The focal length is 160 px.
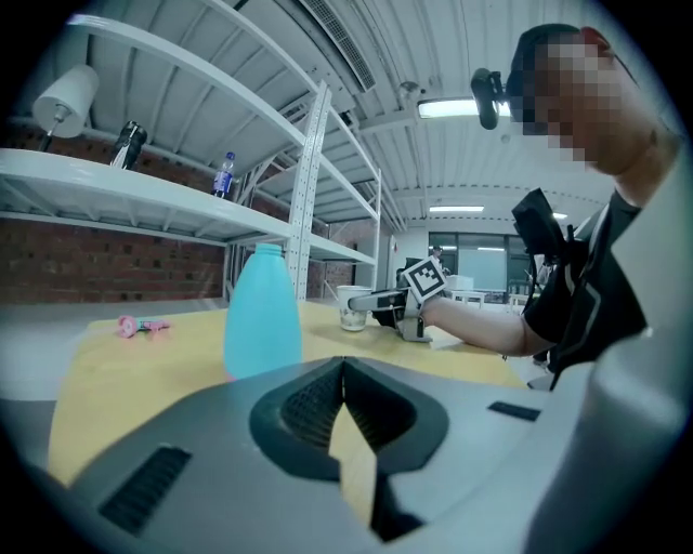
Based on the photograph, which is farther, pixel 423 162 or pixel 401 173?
pixel 401 173

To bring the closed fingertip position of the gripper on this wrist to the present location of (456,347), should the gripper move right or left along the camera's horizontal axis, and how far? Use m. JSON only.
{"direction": "right", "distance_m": 0.198}

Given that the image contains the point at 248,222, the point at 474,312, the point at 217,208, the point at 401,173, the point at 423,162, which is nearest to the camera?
the point at 474,312

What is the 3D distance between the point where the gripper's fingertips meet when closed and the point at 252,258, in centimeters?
11.8

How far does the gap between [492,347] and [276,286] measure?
0.371 m

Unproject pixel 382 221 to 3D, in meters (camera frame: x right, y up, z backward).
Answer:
(0.957, 1.459, -4.185)

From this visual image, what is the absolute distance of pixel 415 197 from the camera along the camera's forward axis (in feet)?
10.589

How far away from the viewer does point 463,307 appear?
0.904ft

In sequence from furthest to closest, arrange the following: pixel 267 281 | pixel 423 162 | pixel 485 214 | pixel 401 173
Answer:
pixel 485 214 → pixel 401 173 → pixel 423 162 → pixel 267 281

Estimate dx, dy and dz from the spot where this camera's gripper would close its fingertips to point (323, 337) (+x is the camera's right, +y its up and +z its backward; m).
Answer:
(-0.052, -0.061, -0.180)

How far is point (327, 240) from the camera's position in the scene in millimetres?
797

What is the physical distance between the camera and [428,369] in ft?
0.625

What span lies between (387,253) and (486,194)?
8.621 feet

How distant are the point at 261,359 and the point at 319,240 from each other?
66.1 centimetres

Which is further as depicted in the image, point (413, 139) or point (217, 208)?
point (413, 139)

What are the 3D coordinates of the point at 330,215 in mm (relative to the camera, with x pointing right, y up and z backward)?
(-154, 573, -1501)

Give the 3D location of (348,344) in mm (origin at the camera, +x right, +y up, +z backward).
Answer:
(2, -118, -265)

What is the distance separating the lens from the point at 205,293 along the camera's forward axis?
2.598 feet

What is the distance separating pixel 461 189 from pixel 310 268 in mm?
3402

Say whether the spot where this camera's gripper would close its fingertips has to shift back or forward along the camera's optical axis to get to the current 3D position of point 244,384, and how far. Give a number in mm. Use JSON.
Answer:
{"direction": "back", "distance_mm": 46}

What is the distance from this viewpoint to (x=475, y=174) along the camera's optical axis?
226.5cm

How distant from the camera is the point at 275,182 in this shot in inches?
36.43

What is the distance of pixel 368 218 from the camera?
146.4cm

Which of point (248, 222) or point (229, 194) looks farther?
point (229, 194)

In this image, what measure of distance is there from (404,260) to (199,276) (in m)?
5.178

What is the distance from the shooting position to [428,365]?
20.3 centimetres

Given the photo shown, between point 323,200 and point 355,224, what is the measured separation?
4.979 feet
